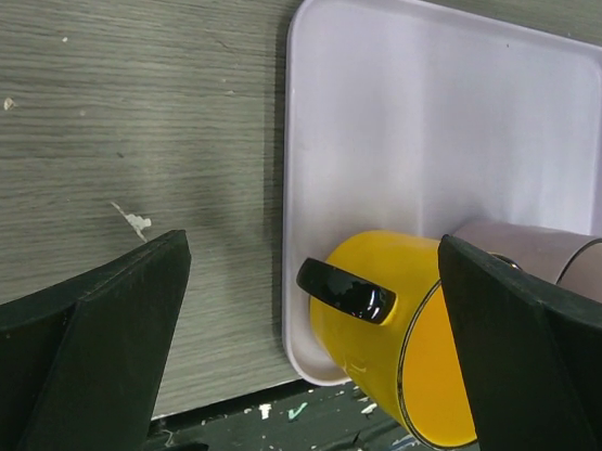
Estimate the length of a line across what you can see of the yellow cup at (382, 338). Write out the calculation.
Physical size ≈ 9.4 cm
Edges: (362, 233), (398, 420)
Size in the image = √((398 - 362)² + (420 - 233)²) = 190 px
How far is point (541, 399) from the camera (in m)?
0.080
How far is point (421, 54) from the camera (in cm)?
26.1
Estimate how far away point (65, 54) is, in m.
0.174
